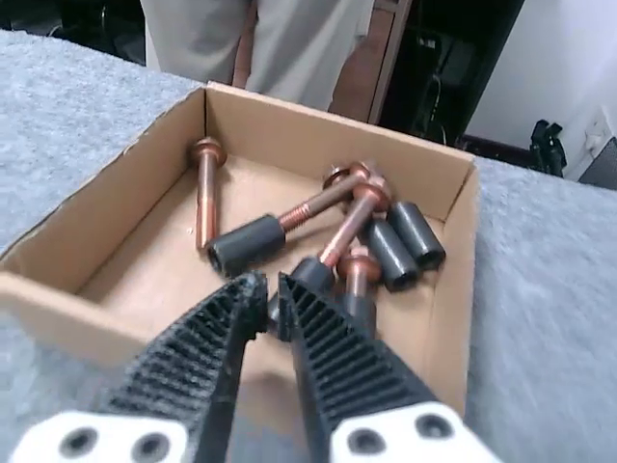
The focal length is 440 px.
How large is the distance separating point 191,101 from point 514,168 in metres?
0.20

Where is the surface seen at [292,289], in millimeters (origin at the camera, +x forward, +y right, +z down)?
(129, -3, 19)

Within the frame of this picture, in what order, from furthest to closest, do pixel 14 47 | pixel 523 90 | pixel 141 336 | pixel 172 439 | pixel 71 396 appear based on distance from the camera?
pixel 523 90 > pixel 14 47 > pixel 71 396 > pixel 141 336 > pixel 172 439

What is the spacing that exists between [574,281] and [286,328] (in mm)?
165

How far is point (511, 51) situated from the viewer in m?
1.28

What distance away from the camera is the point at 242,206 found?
23.8cm

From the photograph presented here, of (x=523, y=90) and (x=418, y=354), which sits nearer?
(x=418, y=354)

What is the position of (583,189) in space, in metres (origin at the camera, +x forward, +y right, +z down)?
(0.268, 0.171, -0.022)

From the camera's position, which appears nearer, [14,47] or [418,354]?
[418,354]

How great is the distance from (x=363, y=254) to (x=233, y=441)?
0.310ft

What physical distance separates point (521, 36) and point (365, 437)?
1440 millimetres

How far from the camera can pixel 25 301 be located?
0.14 m

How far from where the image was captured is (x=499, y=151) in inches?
56.28

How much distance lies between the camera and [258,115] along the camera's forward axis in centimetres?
24.8

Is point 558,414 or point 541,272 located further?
point 541,272

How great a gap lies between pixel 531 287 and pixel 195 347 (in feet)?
0.57

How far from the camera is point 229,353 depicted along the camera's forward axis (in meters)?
0.10

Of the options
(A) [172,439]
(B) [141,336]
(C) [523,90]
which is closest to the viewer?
(A) [172,439]

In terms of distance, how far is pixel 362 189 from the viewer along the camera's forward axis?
0.23 m

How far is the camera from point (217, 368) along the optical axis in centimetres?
9.5

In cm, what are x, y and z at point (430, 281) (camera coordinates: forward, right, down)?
(20.9, 6.1, 2.7)

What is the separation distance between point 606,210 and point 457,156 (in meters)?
0.10

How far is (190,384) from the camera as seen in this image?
90 millimetres
